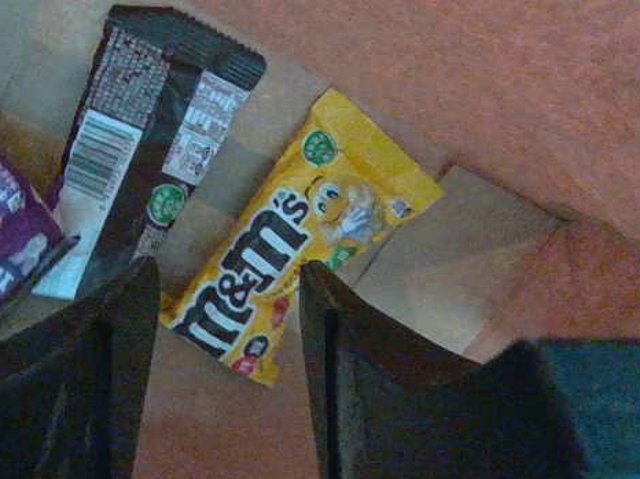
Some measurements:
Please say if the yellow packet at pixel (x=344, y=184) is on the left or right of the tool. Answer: right
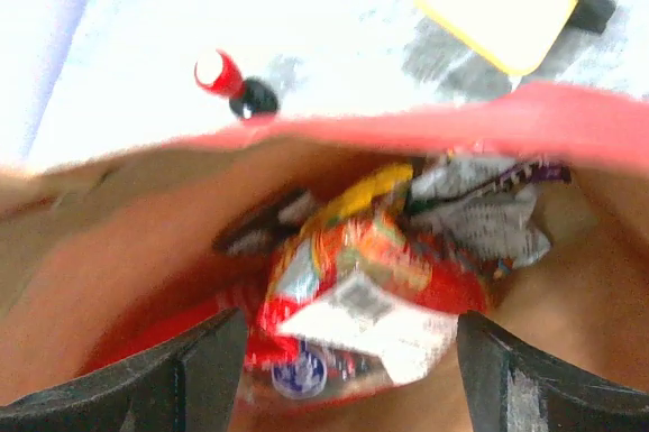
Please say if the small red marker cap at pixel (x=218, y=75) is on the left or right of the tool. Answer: left
